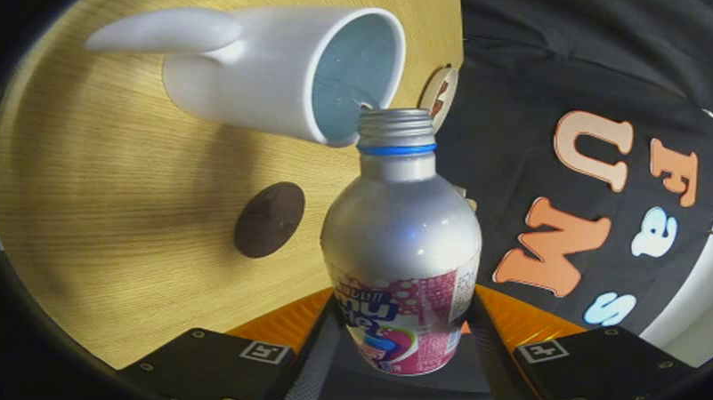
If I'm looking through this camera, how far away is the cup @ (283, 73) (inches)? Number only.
3.3

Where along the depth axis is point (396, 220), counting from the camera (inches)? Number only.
3.8

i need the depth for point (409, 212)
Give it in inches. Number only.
3.8

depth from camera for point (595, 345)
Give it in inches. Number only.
2.2

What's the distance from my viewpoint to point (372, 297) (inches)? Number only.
4.1

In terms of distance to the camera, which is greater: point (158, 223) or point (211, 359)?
point (158, 223)

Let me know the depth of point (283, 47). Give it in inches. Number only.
3.2

